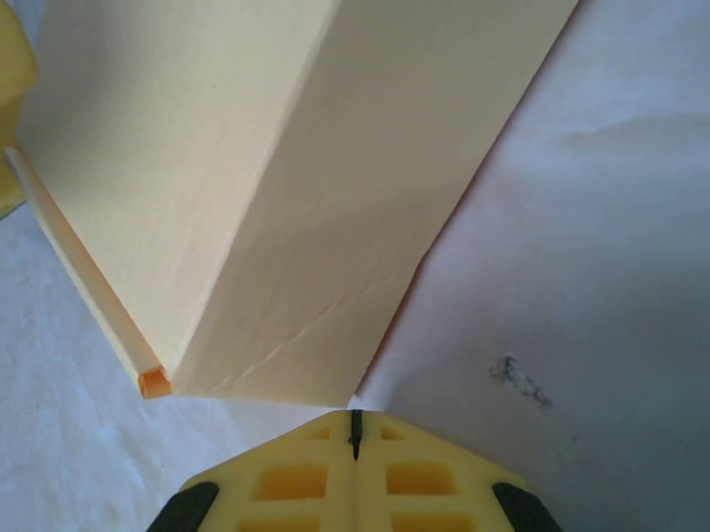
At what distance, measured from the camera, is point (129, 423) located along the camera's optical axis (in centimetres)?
15.9

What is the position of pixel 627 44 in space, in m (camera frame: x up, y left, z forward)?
(0.038, -0.046, 0.073)

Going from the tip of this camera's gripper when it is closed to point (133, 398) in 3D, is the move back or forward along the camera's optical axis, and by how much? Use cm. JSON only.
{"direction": "forward", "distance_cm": 6.4}

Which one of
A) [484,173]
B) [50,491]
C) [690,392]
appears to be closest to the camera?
[690,392]

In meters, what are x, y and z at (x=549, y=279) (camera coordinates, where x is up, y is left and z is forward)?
(-0.002, -0.035, 0.079)

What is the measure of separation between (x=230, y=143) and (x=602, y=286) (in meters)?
0.065

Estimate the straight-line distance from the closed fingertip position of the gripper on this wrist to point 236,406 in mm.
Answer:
47

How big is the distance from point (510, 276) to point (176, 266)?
6.0 centimetres

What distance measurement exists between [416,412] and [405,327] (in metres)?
0.018

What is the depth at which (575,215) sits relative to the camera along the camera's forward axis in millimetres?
77

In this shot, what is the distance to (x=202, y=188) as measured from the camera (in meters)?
0.069

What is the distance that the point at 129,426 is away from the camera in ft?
0.521

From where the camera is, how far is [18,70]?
0.255 ft

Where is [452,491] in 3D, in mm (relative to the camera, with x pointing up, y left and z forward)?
(-34, -15, 66)

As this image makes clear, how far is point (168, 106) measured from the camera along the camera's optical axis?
78 mm

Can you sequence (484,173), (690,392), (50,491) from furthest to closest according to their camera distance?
(50,491)
(484,173)
(690,392)

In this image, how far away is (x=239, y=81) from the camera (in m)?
0.065

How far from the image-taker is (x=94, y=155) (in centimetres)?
9.9

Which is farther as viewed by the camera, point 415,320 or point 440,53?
point 415,320

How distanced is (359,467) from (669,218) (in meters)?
0.063

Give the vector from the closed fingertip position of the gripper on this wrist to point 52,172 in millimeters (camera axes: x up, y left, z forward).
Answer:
(62, 82, 23)

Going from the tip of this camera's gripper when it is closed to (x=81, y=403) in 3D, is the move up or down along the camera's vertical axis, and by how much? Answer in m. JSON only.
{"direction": "down", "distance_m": 0.021}

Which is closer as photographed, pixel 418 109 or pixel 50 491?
pixel 418 109

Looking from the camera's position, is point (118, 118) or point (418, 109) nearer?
point (418, 109)

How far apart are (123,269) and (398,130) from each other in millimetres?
59

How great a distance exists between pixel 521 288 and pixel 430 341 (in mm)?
22

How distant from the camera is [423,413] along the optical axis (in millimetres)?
92
